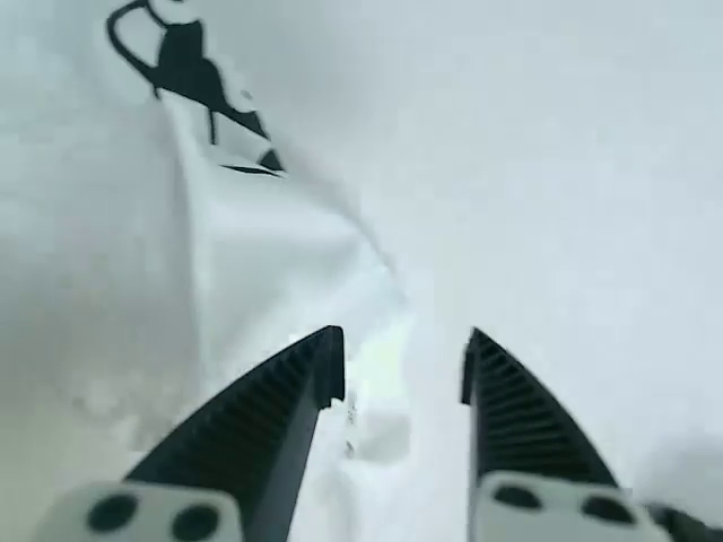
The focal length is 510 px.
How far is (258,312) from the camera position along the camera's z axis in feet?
0.703

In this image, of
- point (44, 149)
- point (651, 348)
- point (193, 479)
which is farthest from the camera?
point (651, 348)

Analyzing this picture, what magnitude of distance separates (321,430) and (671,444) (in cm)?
16.7

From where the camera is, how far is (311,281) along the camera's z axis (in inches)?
8.53

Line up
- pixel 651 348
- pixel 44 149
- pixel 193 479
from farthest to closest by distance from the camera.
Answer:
pixel 651 348
pixel 44 149
pixel 193 479

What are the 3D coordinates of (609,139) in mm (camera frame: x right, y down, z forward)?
(109, -61, 234)

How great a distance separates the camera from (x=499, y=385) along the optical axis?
0.358ft

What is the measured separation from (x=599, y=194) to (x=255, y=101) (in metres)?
0.158

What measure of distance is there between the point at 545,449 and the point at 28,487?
0.697 feet

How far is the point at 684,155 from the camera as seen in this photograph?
240mm

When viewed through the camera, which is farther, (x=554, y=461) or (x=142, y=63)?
(x=142, y=63)

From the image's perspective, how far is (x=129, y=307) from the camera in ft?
0.681

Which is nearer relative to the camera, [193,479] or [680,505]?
[193,479]

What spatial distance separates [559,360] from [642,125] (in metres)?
0.115

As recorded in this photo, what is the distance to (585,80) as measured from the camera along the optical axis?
23.2 cm

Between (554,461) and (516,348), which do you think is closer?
(554,461)

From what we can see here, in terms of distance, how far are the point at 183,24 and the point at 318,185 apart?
0.083m

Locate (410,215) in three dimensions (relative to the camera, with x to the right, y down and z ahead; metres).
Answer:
(0.017, -0.025, 0.223)

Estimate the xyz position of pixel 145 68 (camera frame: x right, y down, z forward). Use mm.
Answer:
(-91, -81, 205)

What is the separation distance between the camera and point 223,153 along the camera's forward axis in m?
0.210

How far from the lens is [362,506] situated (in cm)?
22.5

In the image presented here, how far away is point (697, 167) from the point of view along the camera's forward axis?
0.791 feet

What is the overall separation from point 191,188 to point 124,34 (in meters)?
0.065
